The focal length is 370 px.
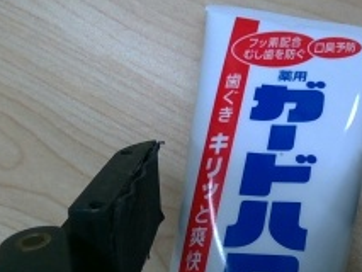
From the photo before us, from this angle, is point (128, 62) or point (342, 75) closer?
point (342, 75)

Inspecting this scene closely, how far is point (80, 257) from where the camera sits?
2.78 inches

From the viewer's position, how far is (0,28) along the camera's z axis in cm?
14.5

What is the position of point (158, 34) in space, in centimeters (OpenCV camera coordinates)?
(-0.7, -3.5, 13.2)

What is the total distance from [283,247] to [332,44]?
0.203 ft

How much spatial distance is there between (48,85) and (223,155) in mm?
73

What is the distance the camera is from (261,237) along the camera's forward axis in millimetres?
89

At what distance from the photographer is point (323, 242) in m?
0.09

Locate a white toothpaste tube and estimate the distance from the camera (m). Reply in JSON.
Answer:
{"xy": [283, 186], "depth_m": 0.093}

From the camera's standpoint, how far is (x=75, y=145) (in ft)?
0.43

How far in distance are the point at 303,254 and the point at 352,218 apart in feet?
0.05

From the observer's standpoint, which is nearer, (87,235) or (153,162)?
(87,235)

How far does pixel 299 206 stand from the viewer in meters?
0.09

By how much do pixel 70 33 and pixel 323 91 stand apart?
91 millimetres

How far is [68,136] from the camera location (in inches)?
5.21

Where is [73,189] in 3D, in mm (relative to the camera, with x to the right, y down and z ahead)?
(-35, 18, 129)

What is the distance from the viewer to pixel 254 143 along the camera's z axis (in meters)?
0.10

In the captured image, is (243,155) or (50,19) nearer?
(243,155)
